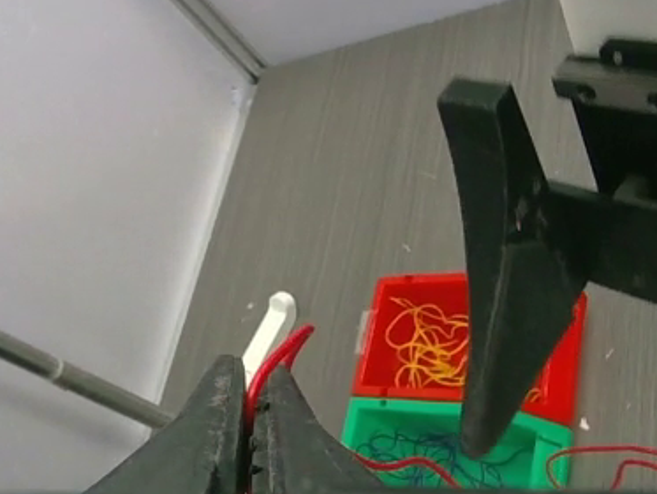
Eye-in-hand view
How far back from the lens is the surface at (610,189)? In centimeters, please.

24.4 cm.

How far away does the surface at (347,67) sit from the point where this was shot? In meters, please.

1.045 m.

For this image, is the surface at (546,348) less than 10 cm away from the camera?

No.

